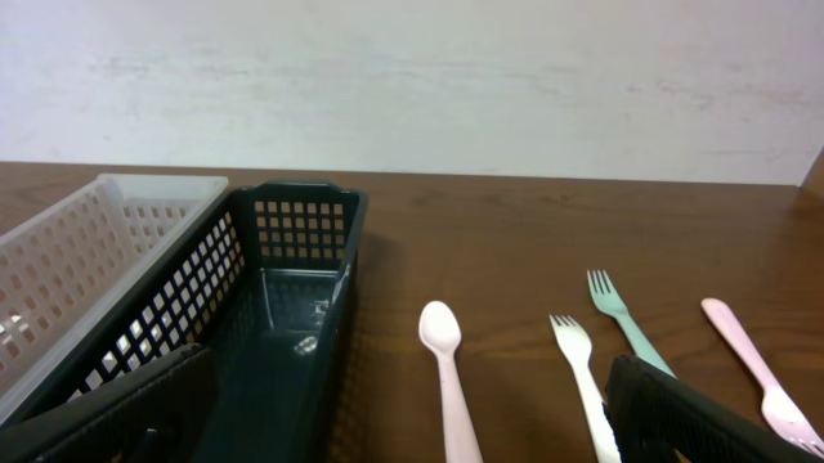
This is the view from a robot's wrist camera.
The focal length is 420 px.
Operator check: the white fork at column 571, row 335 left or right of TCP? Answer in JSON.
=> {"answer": "right"}
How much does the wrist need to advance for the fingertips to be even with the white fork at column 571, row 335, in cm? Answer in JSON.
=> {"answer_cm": 20.0}
